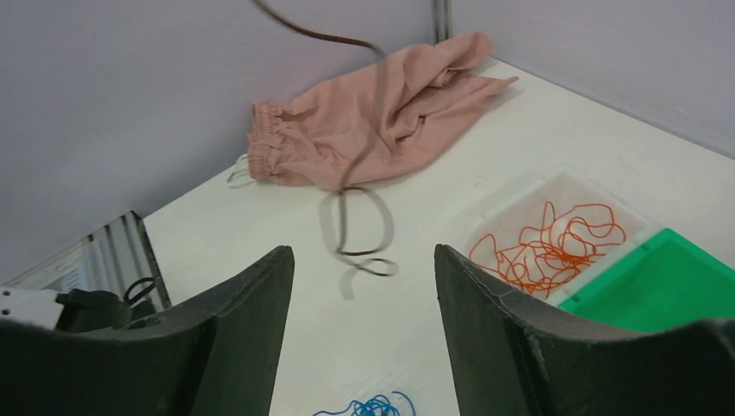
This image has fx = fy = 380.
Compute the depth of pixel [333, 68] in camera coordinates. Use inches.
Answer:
28.9 inches
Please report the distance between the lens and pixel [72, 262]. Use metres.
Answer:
0.607 metres
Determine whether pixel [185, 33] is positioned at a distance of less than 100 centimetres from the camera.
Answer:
yes
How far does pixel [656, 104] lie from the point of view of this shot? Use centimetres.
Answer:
54.8 centimetres
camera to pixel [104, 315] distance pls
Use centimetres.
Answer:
37.1 centimetres
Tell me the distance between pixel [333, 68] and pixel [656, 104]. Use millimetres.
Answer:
541 millimetres
